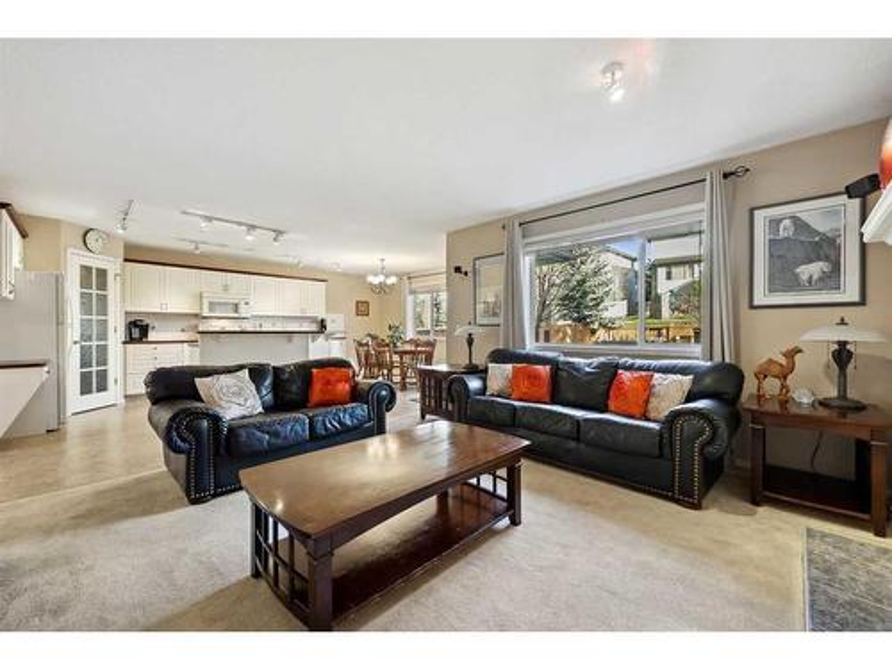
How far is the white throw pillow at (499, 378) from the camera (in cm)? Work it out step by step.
Endpoints: (499, 363), (499, 396)
Actual span: about 32.5 cm
Apparent span = 396 - 363 = 33 px
Focal length: about 380 px
Depth = focal length * actual span / apparent span = 380 * 32.5 / 33 = 374.2 cm
